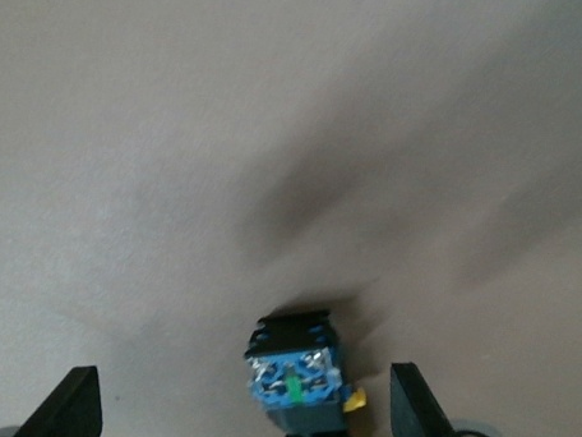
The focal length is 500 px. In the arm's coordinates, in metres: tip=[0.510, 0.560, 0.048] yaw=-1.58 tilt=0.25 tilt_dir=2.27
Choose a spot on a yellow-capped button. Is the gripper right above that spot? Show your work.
Yellow-capped button: at (303, 391)
Going straight down, the gripper lands at: (275, 298)
Offset right in the picture ≈ 0.015 m
Offset up in the picture ≈ -0.024 m
Picture right, in the arm's axes = (cos(yaw), sin(yaw)) = (cos(-1.58), sin(-1.58)) = (-0.009, -1.000)
Picture up, in the arm's axes = (-sin(yaw), cos(yaw)) = (1.000, -0.009)
Move = offset right · picture right + offset up · picture up = 0.015 · (-0.009, -1.000) + (-0.024) · (1.000, -0.009) = (-0.024, -0.015) m
New position = tip + move = (0.510, 0.560) + (-0.024, -0.015) = (0.486, 0.545) m
Distance to move = √((-0.024)² + (-0.015)²) = 0.028 m
Lined up (within 0.02 m)? 0.028 ≥ 0.02, so no
